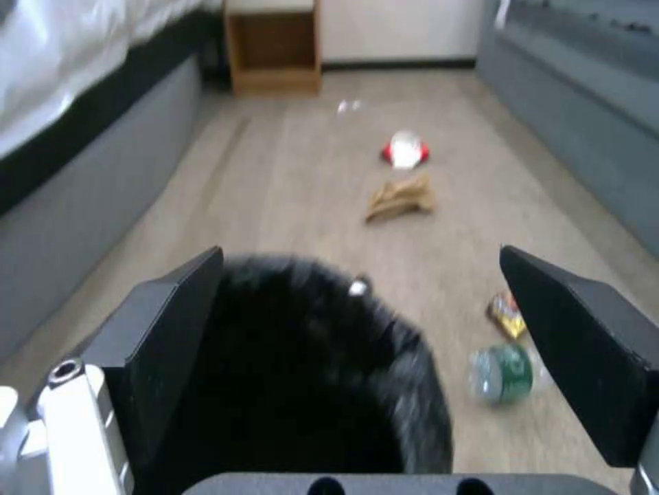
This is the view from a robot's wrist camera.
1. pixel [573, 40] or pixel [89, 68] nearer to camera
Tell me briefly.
Closer: pixel [89, 68]
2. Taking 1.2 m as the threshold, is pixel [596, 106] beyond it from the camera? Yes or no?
no
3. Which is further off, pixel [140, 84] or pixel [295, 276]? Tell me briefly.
Pixel [140, 84], I'd say.
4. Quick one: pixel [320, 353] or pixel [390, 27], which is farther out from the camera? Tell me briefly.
I'd go with pixel [390, 27].
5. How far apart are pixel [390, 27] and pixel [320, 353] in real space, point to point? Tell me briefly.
Approximately 1.696 m.
